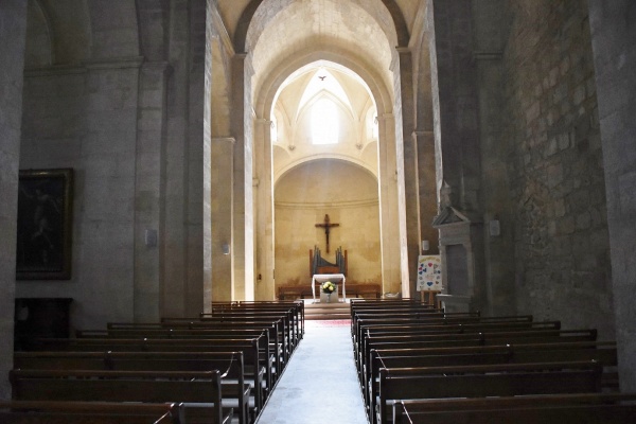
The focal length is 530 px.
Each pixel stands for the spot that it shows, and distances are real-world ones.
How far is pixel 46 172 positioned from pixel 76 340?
4977 mm

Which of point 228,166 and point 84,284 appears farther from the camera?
point 228,166

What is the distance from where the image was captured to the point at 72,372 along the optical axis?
157 inches

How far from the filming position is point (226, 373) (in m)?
4.33

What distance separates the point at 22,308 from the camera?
29.8 feet

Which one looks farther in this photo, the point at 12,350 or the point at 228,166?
the point at 228,166

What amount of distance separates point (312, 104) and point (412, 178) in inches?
519

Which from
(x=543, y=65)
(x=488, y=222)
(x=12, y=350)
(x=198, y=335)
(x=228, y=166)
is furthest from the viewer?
(x=228, y=166)

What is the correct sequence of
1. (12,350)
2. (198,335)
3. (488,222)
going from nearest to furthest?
1. (12,350)
2. (198,335)
3. (488,222)

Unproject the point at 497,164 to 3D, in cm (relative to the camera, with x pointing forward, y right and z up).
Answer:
(978, 334, 88)

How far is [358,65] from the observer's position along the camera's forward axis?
2038 cm

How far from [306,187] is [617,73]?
2379cm

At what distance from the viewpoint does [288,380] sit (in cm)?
732

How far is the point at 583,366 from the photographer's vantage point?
3.90 m

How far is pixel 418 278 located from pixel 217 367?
8.70m

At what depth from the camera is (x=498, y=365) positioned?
3732 mm

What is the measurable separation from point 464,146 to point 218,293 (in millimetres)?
7800

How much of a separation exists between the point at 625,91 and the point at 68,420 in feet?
14.9

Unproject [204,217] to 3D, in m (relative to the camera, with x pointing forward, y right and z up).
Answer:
(10.66, -2.31, -0.12)

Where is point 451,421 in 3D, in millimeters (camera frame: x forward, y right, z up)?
(2699, 683, -1075)

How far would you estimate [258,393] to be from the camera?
5.48 metres

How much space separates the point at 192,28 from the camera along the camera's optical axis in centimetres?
1137

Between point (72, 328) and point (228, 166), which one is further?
point (228, 166)
